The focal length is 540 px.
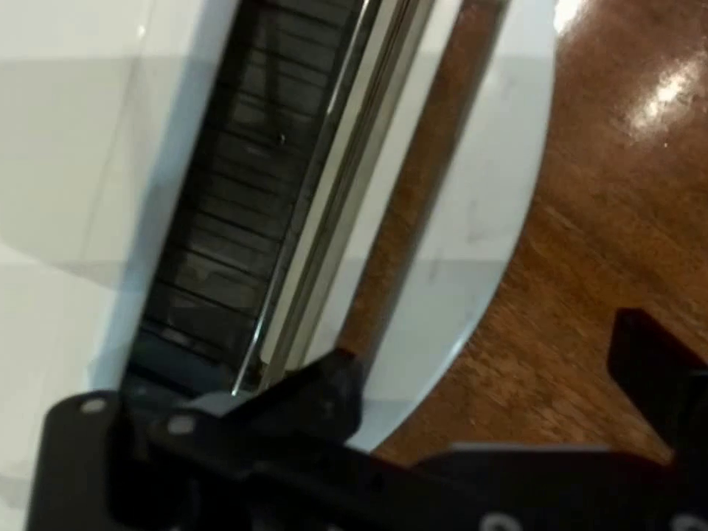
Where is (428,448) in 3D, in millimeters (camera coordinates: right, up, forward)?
(46, -113, 332)

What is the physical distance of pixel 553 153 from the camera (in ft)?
0.97

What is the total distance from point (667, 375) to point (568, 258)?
0.18 meters

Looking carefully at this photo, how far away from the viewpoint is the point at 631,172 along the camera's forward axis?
0.29 metres

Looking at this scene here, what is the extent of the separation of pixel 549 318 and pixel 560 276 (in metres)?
0.03

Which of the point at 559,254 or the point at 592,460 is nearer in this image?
the point at 592,460

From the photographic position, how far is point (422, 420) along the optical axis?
13.00 inches

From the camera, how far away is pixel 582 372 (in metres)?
0.31

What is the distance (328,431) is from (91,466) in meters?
0.04

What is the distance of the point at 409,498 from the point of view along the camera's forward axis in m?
0.08

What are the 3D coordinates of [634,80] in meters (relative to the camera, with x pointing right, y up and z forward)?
(0.148, 0.097, 0.283)

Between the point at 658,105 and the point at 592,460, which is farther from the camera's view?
the point at 658,105

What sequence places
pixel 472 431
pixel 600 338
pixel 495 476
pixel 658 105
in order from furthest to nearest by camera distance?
1. pixel 472 431
2. pixel 600 338
3. pixel 658 105
4. pixel 495 476

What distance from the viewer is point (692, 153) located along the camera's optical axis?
11.10 inches

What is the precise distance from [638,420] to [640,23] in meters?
0.21

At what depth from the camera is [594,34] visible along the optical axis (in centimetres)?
28.4

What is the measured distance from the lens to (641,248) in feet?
0.96
